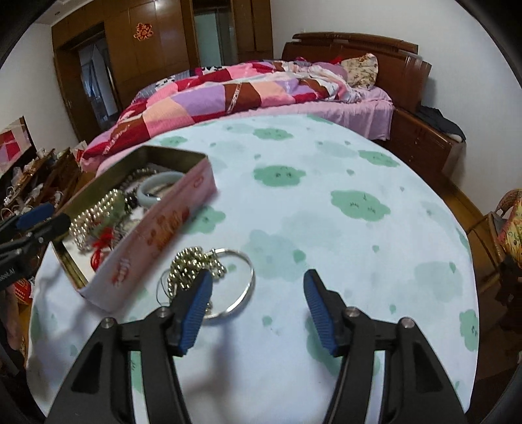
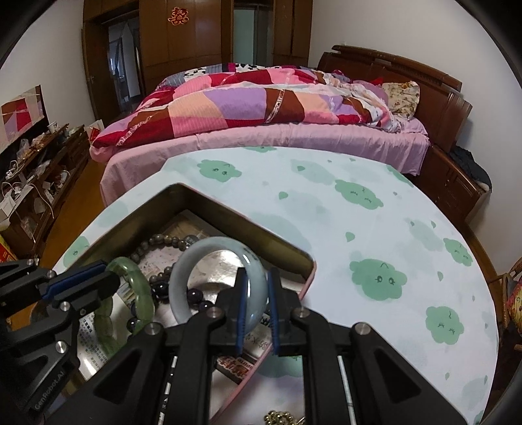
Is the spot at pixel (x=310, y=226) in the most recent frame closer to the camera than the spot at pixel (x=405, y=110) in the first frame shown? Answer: Yes.
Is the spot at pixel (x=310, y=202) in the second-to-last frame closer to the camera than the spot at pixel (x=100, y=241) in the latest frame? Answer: No.
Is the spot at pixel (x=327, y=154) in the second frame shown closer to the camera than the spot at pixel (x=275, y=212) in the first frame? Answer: No.
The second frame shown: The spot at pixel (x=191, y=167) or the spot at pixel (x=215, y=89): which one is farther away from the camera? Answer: The spot at pixel (x=215, y=89).
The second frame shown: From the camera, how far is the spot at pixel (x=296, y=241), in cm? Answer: 19.3 centimetres.
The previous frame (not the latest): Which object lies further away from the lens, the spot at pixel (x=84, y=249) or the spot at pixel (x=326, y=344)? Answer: The spot at pixel (x=84, y=249).
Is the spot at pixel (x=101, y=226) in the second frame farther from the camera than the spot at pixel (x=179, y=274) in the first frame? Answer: Yes.
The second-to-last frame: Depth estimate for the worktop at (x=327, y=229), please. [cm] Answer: 18.6 centimetres.
